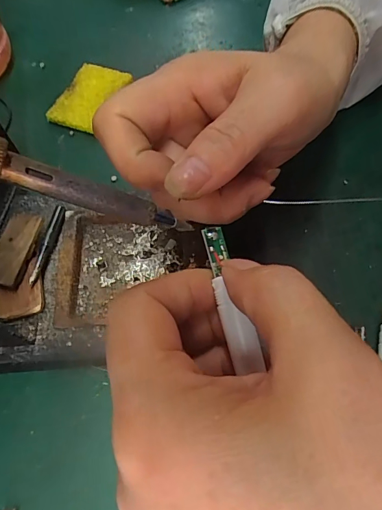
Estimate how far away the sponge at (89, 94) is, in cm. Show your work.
Endpoints: (47, 119), (132, 76)
True size ≈ 6.7 cm
Apparent size = √((132 − 47)² + (119 − 76)²) = 95 px
Focal length ≈ 390 px
Depth = focal length × true size ÷ apparent size = 390 × 6.7 ÷ 95 = 27.5 cm
